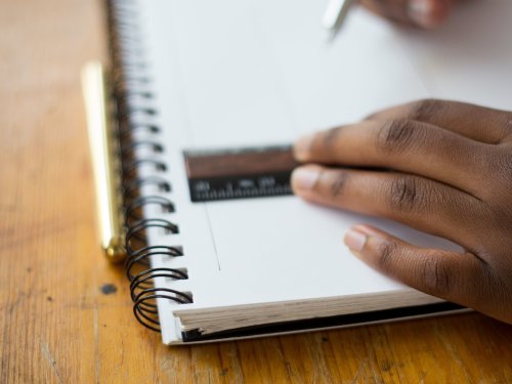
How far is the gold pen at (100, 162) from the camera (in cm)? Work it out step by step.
Edge pixels: (95, 61), (117, 261)
Actual size across the line of sight ≈ 7.9 cm
Apparent size = √((117 − 95)² + (261 − 61)²) = 201 px
Focal length ≈ 1210 px
Depth = focal length × actual size ÷ apparent size = 1210 × 7.9 ÷ 201 = 47.6 cm
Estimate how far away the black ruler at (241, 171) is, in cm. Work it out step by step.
Edge pixels: (186, 171), (298, 164)
Actual size across the line of sight ≈ 4.3 cm
Apparent size = √((298 − 186)² + (171 − 164)²) = 112 px
Depth = focal length × actual size ÷ apparent size = 1210 × 4.3 ÷ 112 = 46.5 cm
